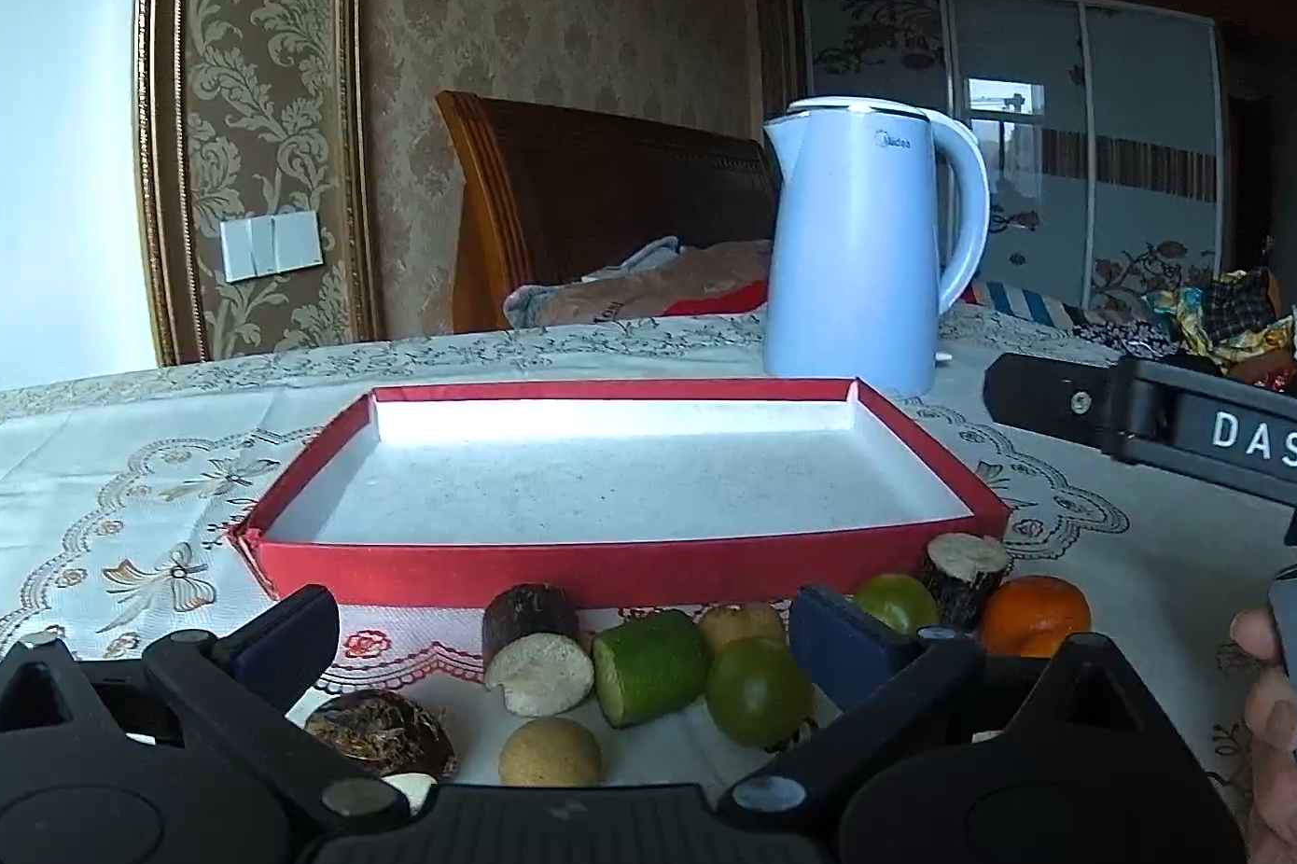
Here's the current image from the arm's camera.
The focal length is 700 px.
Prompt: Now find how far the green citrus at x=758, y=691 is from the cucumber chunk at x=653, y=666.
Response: 1.3 inches

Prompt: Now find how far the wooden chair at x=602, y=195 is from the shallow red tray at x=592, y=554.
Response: 58.0 inches

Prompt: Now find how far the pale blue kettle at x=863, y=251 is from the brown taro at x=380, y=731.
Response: 18.4 inches

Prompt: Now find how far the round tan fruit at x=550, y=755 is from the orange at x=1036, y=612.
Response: 6.8 inches

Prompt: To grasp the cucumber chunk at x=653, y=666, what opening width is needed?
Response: 1.5 inches

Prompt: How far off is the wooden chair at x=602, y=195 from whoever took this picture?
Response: 63.0 inches

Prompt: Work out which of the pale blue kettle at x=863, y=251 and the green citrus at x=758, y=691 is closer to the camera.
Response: the green citrus

